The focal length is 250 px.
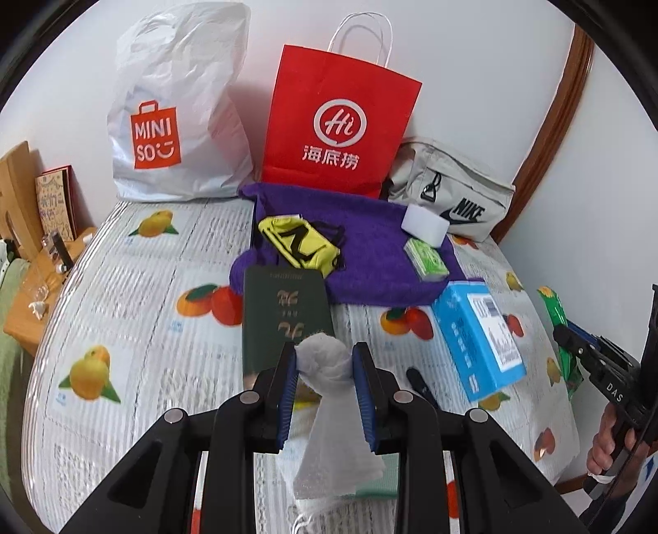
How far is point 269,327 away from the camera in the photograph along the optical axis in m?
0.199

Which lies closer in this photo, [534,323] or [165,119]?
[165,119]

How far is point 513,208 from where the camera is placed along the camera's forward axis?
61.3 cm

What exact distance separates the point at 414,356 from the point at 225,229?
31.4 cm

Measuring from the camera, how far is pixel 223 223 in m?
0.353

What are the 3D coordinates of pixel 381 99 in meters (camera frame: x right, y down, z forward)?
(0.090, -0.295, 0.313)

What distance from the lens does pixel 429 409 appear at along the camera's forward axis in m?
0.067

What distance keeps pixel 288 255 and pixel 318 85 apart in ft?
0.879

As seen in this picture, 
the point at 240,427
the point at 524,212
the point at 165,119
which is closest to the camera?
the point at 240,427

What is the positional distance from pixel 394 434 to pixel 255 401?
45 mm

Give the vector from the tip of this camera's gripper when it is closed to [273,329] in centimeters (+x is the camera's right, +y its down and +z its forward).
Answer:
(-4.1, 0.1, 6.8)

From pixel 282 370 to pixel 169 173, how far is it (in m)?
0.350

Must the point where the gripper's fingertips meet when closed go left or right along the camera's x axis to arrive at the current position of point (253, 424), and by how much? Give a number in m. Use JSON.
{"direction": "left", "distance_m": 0.022}

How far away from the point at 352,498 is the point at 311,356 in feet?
0.555

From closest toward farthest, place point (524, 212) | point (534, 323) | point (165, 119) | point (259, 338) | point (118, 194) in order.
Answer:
point (259, 338) → point (165, 119) → point (118, 194) → point (534, 323) → point (524, 212)

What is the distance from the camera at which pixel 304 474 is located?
0.098 metres

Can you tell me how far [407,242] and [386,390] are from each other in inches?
14.30

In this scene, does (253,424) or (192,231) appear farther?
(192,231)

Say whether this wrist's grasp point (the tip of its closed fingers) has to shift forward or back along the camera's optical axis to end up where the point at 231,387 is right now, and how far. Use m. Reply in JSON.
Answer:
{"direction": "forward", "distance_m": 0.083}

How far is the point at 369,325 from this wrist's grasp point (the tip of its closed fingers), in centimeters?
18.2

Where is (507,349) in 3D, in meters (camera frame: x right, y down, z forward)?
(0.238, 0.084, 0.258)

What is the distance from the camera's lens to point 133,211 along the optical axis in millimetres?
320

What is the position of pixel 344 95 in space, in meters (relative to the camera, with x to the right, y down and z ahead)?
(0.031, -0.293, 0.307)

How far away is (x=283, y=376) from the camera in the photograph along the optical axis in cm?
8.8

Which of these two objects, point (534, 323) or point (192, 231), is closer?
point (192, 231)

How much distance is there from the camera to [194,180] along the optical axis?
32.1 centimetres

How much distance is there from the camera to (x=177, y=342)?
224 mm
